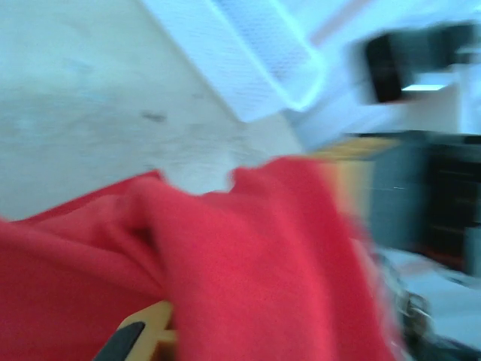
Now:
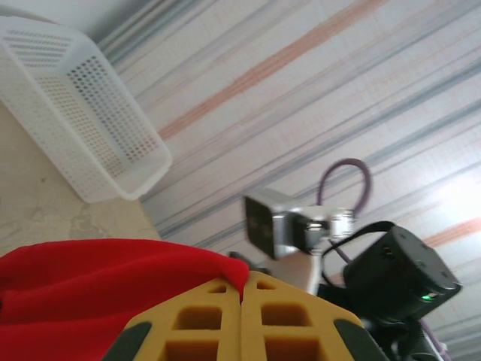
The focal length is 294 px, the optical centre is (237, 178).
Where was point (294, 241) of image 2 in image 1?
moved
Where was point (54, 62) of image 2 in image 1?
out of view
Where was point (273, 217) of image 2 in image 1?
moved
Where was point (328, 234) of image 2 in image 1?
moved
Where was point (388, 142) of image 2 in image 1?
out of view
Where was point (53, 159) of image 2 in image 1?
[204, 72]
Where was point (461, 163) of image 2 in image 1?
out of view
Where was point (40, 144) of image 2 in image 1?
[190, 54]
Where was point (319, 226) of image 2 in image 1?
moved
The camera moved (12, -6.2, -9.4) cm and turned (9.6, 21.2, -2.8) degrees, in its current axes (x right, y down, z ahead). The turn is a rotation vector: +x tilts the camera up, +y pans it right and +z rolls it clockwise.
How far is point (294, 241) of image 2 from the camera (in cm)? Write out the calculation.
Same point in image 1: it moved, so can't triangulate
Depth ≈ 19.5 cm
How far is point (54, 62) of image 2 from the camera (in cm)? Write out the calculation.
Same point in image 1: out of view, so can't triangulate
Depth ≈ 62.2 cm
